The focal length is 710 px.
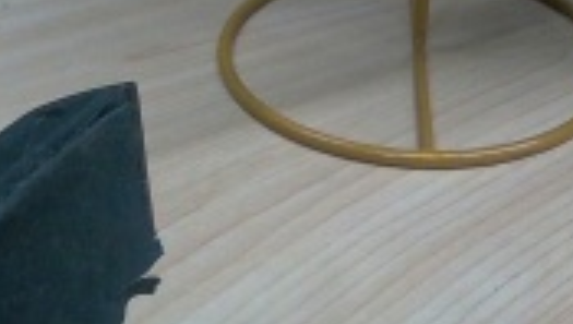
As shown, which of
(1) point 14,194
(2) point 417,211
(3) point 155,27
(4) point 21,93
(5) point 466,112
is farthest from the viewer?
(3) point 155,27

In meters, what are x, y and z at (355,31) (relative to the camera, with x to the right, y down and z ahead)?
(0.030, -0.056, 0.299)

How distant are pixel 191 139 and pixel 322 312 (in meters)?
0.086

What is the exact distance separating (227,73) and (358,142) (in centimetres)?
6.2

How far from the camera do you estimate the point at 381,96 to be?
26.0cm

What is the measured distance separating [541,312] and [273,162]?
0.097 m

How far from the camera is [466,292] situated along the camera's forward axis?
7.33 inches

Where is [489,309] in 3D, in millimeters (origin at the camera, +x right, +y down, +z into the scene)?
(52, 38, 181)

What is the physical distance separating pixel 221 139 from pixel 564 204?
11.4 cm

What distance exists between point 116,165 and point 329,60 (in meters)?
0.200

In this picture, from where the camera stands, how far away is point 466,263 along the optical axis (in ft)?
0.637

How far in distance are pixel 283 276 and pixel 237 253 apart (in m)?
0.016

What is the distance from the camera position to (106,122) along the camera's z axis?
0.085m

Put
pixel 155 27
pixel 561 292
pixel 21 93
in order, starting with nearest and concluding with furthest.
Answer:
pixel 561 292 → pixel 21 93 → pixel 155 27

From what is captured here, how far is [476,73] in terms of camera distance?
268mm

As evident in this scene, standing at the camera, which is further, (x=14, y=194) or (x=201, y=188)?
(x=201, y=188)

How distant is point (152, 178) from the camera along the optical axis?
0.761 ft

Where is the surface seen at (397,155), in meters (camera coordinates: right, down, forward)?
(0.036, -0.002, 0.227)

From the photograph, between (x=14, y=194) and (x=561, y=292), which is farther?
(x=561, y=292)

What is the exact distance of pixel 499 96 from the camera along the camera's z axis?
0.255 metres

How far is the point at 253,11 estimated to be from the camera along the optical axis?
1.035 ft

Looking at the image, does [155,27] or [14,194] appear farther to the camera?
[155,27]

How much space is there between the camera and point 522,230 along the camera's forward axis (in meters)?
0.202
